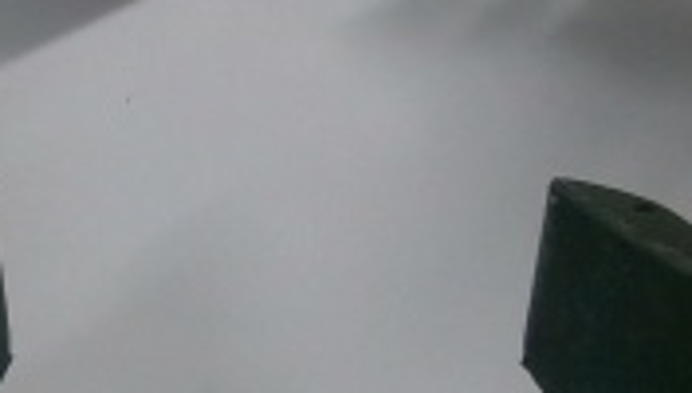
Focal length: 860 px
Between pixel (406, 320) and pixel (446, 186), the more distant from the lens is pixel (446, 186).
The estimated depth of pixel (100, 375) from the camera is 167 mm.
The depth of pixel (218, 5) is 242 mm.
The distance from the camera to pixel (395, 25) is 265 mm.
